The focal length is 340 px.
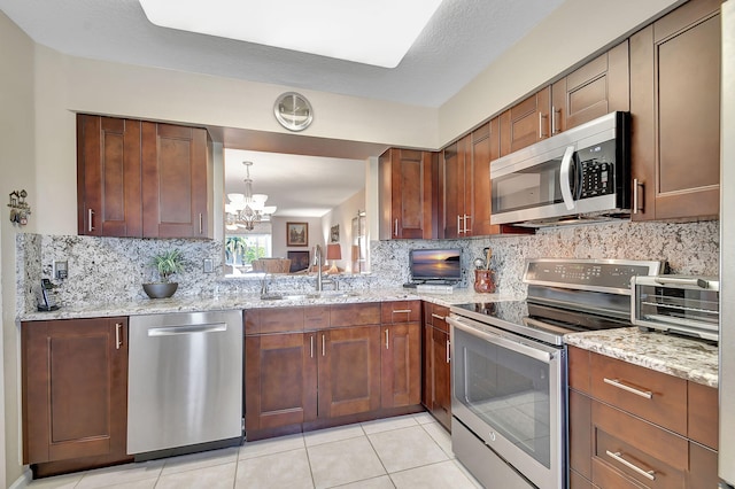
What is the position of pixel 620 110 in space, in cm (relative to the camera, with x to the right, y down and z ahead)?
(108, -57, 143)

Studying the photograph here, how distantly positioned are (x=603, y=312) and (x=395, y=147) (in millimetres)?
1869

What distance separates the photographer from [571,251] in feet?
6.66

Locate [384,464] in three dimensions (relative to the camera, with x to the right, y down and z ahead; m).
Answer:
(0.10, 1.28, 1.96)

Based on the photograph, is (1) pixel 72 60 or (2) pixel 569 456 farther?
(1) pixel 72 60

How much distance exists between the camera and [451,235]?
271 centimetres

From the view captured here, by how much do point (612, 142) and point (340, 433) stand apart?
2280 millimetres

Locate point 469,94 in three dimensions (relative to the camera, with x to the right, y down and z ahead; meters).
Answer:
(0.74, -1.09, 2.46)

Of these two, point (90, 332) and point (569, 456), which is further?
point (90, 332)

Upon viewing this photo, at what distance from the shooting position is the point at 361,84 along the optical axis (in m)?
2.46

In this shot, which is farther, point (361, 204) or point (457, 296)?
point (361, 204)

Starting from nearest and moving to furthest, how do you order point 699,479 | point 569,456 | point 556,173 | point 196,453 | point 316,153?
point 699,479
point 569,456
point 556,173
point 196,453
point 316,153

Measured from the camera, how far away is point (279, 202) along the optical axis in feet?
21.4

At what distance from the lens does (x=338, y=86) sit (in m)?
2.49

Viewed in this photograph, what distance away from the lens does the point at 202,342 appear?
204cm

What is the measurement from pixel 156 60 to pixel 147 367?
1.90 m

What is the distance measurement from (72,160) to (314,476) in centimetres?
241

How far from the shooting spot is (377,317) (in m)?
2.43

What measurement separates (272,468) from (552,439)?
1.50 metres

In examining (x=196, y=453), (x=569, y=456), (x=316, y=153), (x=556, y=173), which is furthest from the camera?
(x=316, y=153)

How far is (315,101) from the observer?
253cm

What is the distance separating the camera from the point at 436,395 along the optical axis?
2346 mm

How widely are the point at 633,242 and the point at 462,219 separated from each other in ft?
3.52
